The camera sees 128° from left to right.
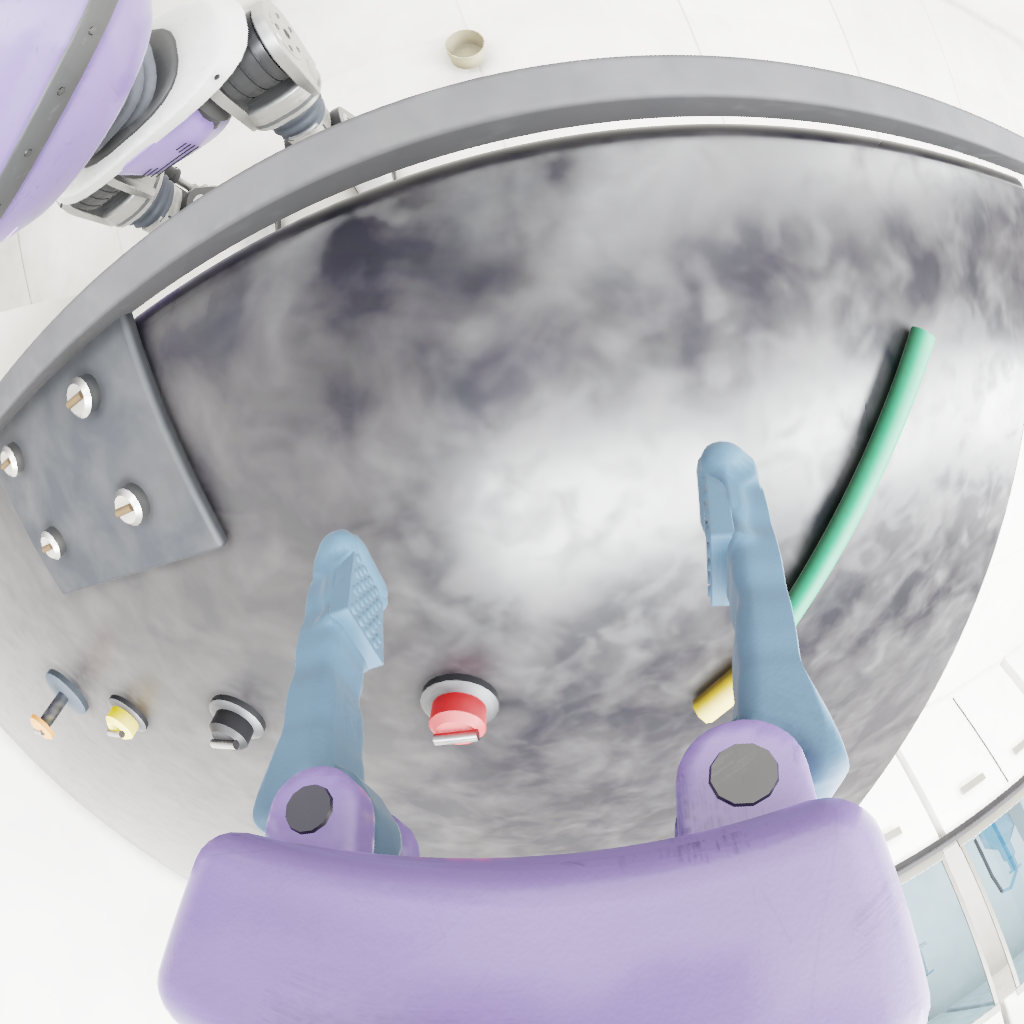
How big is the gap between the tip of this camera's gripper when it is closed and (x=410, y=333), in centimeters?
10.2

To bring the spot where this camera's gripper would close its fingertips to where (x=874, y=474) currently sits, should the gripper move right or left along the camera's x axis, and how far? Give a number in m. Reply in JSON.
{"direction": "right", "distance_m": 0.190}

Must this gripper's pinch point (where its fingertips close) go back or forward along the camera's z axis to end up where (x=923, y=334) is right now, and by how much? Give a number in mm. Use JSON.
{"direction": "forward", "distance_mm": 21}

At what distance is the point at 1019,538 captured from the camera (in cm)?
145.4

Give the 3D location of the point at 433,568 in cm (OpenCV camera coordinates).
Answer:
(-4.1, 2.9, 23.5)

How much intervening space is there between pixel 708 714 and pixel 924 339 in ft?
0.879

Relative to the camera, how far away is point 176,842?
0.568m

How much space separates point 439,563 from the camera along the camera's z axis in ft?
0.765

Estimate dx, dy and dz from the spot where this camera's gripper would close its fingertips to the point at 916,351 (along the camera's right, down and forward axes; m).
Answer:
(0.206, -0.088, 0.026)

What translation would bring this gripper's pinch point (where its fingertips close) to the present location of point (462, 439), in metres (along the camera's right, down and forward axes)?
(-0.027, -0.037, 0.066)

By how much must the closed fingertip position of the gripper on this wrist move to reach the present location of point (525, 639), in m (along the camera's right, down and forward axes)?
(0.003, 0.070, 0.123)

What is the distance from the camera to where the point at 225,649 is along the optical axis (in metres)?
0.270

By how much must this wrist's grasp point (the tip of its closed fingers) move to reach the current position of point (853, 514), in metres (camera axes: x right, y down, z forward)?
(0.183, -0.003, 0.067)

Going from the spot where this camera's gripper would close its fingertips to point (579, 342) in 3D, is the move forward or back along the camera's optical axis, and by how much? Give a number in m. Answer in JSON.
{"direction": "forward", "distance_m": 0.046}

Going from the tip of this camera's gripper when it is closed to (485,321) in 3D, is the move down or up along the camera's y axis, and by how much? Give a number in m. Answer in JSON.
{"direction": "up", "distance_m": 0.083}

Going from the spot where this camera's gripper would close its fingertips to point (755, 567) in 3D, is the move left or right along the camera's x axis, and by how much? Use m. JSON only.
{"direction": "right", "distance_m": 0.043}

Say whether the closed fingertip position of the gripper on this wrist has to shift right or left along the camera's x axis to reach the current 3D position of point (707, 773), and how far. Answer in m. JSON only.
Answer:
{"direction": "right", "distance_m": 0.020}

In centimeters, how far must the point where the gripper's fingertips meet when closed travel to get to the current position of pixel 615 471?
8.9
